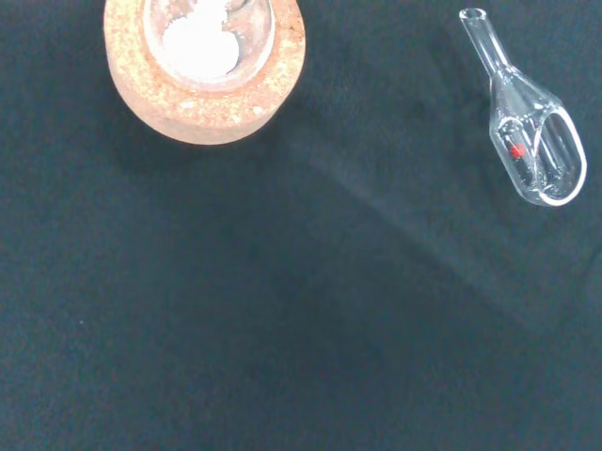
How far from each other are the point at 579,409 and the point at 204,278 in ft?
0.66

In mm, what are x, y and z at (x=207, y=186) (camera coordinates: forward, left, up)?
(252, 42, 18)

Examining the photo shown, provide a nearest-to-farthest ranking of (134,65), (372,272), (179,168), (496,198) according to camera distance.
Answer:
(134,65), (179,168), (372,272), (496,198)

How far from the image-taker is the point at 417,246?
27.8cm

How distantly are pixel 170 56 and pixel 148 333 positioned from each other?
0.11m

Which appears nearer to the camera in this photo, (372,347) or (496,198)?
(372,347)

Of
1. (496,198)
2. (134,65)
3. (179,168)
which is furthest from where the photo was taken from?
(496,198)

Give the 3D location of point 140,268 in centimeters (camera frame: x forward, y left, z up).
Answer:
(24.0, 6.8, -1.7)

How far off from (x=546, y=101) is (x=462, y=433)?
0.16 meters

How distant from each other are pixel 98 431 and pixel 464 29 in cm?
25.5

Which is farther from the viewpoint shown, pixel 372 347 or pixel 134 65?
pixel 372 347

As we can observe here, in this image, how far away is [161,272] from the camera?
242mm

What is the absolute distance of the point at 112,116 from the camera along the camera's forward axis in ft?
0.80

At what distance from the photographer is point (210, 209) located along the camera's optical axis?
25.1cm

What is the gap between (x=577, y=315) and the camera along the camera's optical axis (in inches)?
11.77

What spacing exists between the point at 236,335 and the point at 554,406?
0.17 m

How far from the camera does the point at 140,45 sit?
0.22m

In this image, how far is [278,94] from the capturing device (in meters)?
0.23

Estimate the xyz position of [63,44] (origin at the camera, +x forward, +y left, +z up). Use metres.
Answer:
(0.242, 0.100, 0.076)

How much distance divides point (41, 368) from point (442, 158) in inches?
7.97

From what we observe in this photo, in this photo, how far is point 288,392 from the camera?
25.1 cm

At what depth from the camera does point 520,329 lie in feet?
0.95

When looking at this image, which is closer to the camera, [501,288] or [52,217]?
[52,217]
